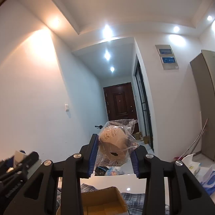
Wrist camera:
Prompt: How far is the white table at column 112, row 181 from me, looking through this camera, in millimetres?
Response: 442 mm

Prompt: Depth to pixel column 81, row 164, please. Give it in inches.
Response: 2.7 in

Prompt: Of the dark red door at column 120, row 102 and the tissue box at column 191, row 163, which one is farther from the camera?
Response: The dark red door

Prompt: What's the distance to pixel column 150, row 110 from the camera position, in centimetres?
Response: 162.3 cm

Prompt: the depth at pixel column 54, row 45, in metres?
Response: 1.170 m

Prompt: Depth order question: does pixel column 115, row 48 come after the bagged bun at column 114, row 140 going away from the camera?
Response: Yes

